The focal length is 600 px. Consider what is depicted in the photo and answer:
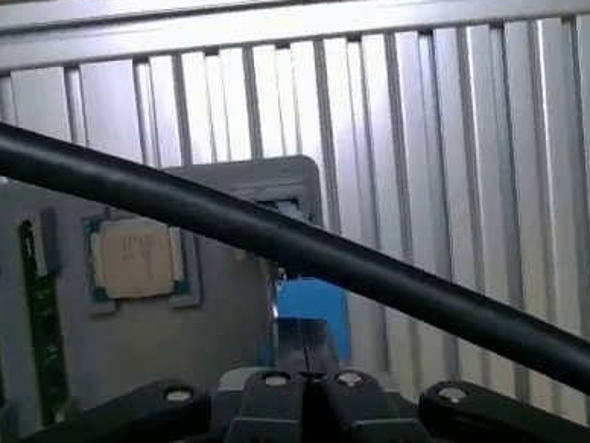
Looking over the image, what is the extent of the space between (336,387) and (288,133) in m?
0.235

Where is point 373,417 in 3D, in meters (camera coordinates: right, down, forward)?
(0.013, 0.032, 0.101)

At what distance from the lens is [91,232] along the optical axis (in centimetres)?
31.8

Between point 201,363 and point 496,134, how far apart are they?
0.687 feet

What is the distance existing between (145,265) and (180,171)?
2.16 inches

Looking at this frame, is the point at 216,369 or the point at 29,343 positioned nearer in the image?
the point at 29,343

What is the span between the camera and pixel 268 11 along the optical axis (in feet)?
1.073

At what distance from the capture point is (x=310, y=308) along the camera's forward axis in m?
0.180

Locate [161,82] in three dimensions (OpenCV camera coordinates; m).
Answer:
(-0.074, -0.077, 0.326)

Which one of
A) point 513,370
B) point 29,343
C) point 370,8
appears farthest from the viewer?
point 513,370

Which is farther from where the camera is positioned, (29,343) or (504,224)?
(504,224)

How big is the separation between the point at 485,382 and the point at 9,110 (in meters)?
0.313

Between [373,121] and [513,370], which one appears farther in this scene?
[513,370]

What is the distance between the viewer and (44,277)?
0.315 meters

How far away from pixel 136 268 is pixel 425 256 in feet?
0.526

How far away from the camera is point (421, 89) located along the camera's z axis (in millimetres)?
336

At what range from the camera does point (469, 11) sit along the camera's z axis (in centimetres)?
33.3

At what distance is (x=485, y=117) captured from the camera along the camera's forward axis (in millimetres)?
340

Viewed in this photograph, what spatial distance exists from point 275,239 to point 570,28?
1.042 ft

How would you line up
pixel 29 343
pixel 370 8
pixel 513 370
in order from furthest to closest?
pixel 513 370, pixel 370 8, pixel 29 343

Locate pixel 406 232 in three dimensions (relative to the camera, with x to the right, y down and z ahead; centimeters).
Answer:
(6.3, 0.6, 34.5)

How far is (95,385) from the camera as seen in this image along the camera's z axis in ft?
1.103

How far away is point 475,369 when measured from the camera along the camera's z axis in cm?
35.5
